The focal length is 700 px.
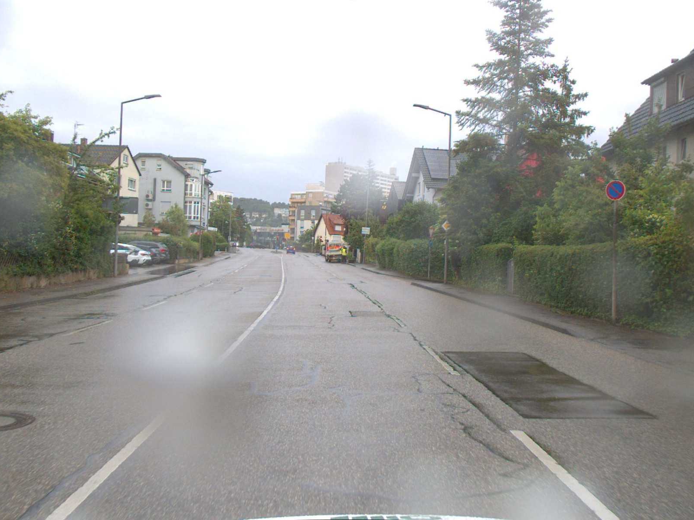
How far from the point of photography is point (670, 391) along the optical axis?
8120 millimetres

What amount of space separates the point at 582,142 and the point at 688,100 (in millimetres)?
10152

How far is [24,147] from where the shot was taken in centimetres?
2121

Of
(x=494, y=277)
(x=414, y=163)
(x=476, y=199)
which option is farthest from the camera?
(x=414, y=163)

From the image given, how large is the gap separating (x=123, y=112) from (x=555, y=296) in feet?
77.9

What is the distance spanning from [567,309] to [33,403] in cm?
1510

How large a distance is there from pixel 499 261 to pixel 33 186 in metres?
16.0

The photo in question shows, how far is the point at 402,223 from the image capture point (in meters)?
48.6

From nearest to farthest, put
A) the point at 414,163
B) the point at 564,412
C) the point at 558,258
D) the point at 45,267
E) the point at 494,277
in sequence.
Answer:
the point at 564,412 → the point at 558,258 → the point at 45,267 → the point at 494,277 → the point at 414,163

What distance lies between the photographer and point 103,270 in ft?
108

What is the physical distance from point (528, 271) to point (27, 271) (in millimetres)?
16529

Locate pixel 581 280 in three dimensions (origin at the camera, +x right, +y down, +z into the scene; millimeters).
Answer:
(5847, 494, 17458)

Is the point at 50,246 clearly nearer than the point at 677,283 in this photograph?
No

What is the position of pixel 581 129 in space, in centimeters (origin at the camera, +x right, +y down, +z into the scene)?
(1060, -564, 3164)

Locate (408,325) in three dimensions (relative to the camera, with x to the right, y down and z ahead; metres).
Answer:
(1.37, 1.39, 15.53)

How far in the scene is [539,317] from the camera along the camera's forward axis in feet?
54.0

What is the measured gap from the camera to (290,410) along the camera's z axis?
22.8 ft

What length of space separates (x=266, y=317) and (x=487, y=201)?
645 inches

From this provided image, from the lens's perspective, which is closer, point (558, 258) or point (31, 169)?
point (558, 258)

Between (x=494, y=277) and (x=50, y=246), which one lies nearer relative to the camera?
(x=50, y=246)

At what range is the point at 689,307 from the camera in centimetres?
1360

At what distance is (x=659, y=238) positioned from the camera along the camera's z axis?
46.6 ft

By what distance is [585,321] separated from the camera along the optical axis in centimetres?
1582
